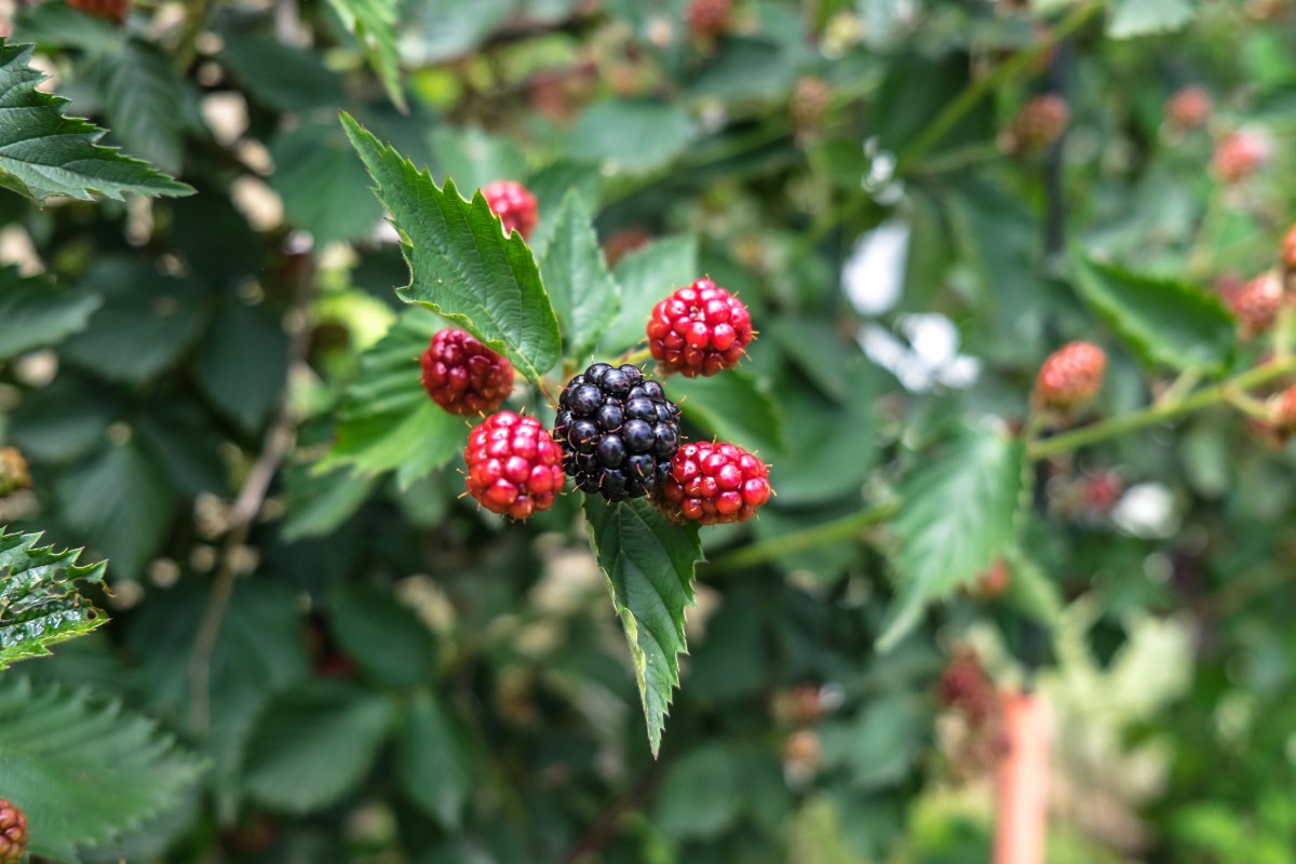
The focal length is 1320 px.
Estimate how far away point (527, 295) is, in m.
0.195
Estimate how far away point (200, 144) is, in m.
0.308
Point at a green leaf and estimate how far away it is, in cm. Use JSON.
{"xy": [464, 259], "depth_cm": 19.7}
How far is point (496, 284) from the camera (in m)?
0.198
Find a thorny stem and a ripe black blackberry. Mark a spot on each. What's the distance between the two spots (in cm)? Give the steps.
Thorny stem: at (244, 521), depth ≈ 31.5 cm
Ripe black blackberry: at (616, 432), depth ≈ 18.9 cm
Difference across the image ≈ 9.4 cm
Depth difference = 31.5 − 18.9 = 12.6 cm
Distance = √(difference across the image² + depth difference²) = √(9.4² + 12.6²) = 15.7 cm
